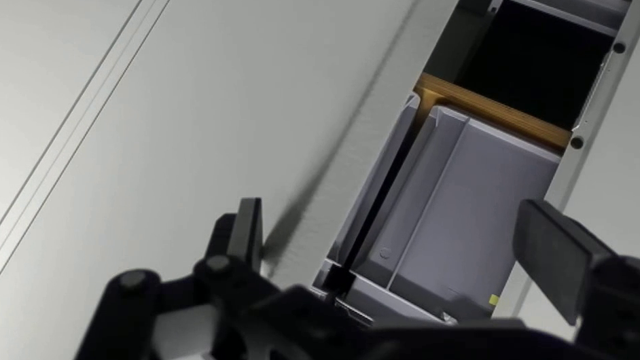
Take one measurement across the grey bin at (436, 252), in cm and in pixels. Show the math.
Real span ≈ 26.8 cm
Edges: (414, 304), (498, 129)
Span in the image = √((498 - 414)² + (304 - 129)²) = 194 px
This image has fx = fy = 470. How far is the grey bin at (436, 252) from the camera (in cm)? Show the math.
Depth = focal length · real span / span in the image = 470 · 26.8 / 194 = 64.9 cm
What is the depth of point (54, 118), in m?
0.71
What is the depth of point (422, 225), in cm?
64.1
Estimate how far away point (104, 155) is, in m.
0.69
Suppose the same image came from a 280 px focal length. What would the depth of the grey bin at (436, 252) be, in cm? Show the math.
Depth = focal length · real span / span in the image = 280 · 26.8 / 194 = 38.7 cm
